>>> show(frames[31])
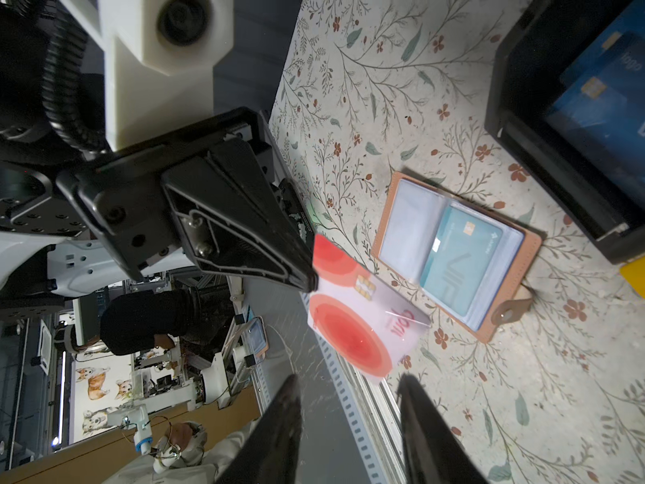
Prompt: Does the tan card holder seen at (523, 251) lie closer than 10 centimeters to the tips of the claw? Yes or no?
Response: No.

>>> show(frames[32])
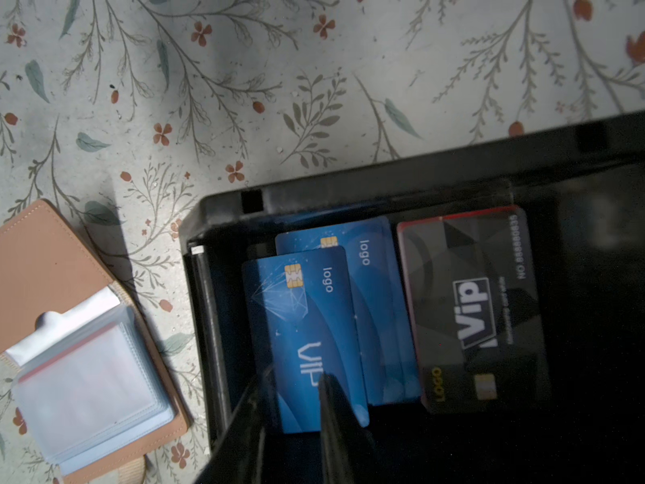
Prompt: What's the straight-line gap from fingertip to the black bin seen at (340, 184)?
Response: ~6.8 centimeters.

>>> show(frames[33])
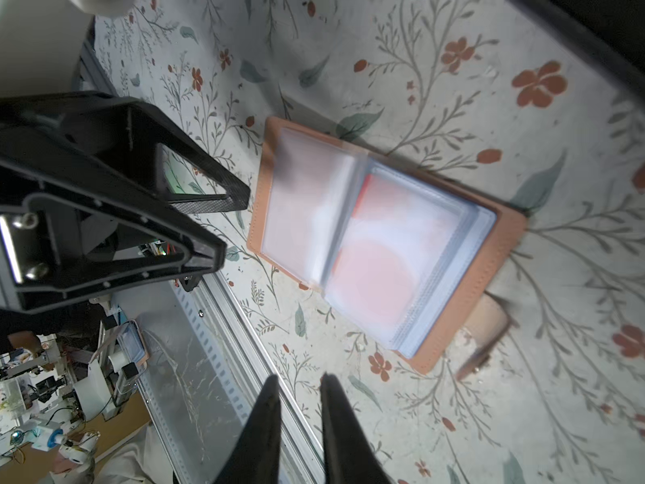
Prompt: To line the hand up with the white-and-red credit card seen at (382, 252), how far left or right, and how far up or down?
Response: Right by 4.8 centimeters / up by 0.8 centimeters.

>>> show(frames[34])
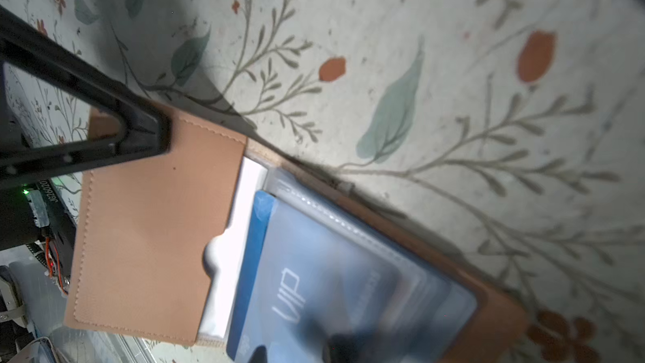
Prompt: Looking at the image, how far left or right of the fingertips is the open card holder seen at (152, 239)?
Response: Left by 6.3 centimeters.

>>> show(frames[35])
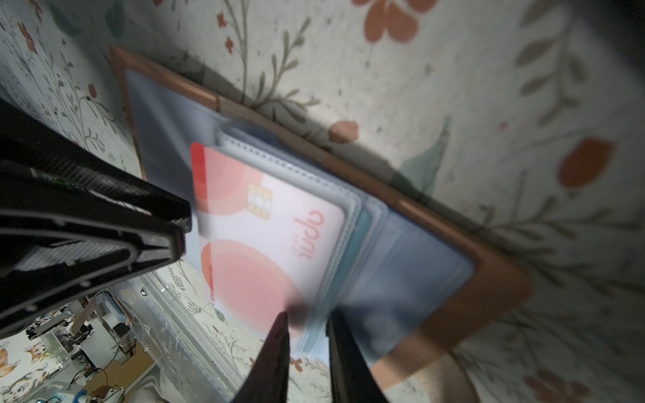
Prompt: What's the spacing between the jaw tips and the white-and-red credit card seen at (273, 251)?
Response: ~3.7 centimeters.

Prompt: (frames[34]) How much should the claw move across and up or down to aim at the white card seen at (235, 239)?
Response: Left by 2.7 centimeters / up by 2.0 centimeters.

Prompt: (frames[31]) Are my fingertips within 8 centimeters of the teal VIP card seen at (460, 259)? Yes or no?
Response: No.

